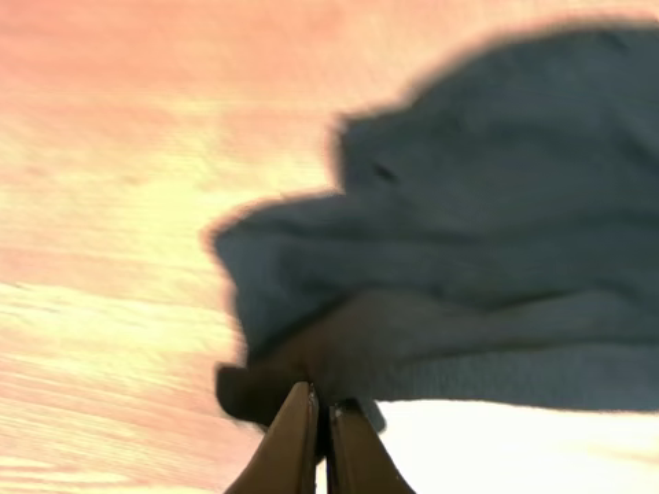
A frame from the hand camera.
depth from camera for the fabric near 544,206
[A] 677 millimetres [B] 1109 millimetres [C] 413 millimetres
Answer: C
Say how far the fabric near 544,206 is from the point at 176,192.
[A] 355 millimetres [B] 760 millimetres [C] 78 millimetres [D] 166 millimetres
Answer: A
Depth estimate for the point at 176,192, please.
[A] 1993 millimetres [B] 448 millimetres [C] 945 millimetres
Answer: B
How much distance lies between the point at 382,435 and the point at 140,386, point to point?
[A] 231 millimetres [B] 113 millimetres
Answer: A
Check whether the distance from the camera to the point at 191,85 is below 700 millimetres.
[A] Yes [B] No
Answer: A
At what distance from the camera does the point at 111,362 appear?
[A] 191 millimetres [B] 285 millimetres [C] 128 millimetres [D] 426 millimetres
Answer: D
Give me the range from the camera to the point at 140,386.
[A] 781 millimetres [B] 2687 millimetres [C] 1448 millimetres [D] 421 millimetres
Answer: D
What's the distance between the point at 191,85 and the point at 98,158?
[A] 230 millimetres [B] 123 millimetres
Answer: B
